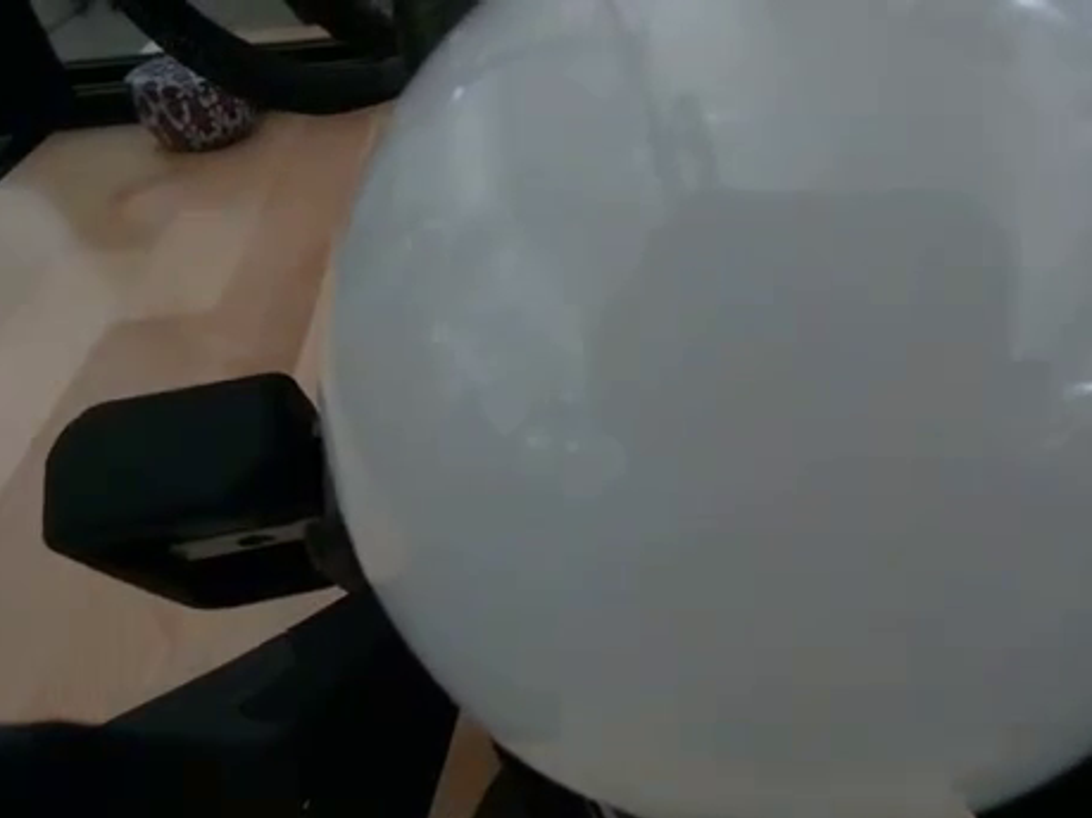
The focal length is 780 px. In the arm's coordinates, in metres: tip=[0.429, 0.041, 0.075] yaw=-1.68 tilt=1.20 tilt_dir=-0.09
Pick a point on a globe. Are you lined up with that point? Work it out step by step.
Globe: at (807, 379)
Going straight down, the gripper lands at: (678, 813)
Offset right in the image ≈ 0.006 m
Offset up in the image ≈ -0.029 m, after correcting for the viewing angle (in raw pixels, the point is above the landing spot)
Image right, in the arm's axes = (cos(yaw), sin(yaw)) = (cos(-1.68), sin(-1.68)) = (-0.109, -0.994)
Image up, in the arm's axes = (-sin(yaw), cos(yaw)) = (0.994, -0.109)
Move = offset right × image right + offset up × image up = 0.006 × (-0.109, -0.994) + (-0.029) × (0.994, -0.109) = (-0.029, -0.003) m
New position = tip + move = (0.429, 0.041) + (-0.029, -0.003) = (0.400, 0.038) m
Length of the move = √((-0.029)² + (-0.003)²) = 0.029 m
Lined up (within 0.02 m)? 0.029 ≥ 0.02, so no
